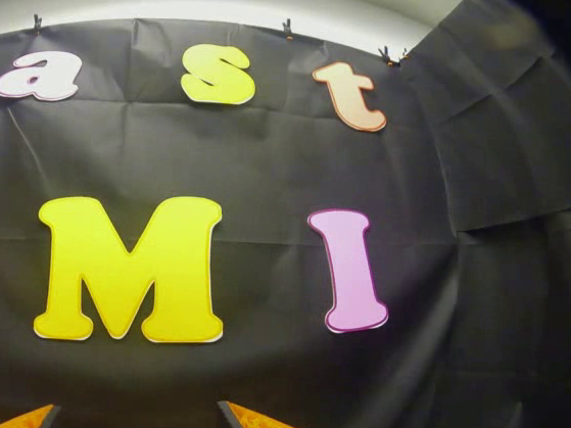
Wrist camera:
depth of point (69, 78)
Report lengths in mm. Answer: 654 mm
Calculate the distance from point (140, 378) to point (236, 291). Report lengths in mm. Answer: 259 mm
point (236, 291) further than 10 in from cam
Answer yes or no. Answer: Yes
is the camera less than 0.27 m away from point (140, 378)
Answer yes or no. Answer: No
